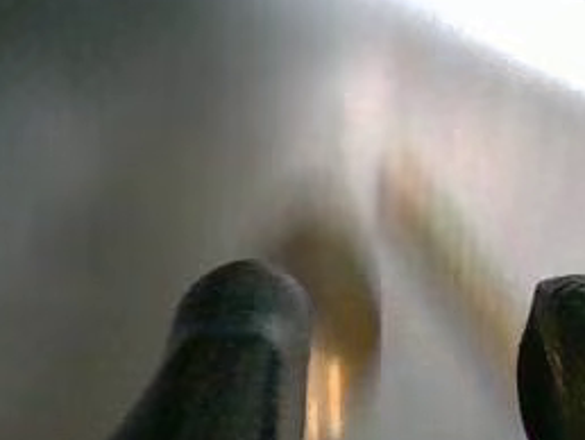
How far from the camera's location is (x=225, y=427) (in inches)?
2.70

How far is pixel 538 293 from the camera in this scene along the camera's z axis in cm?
9.9

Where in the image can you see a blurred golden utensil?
(343,316)

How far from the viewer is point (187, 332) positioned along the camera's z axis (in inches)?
3.18

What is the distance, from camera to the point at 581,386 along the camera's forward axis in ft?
0.269
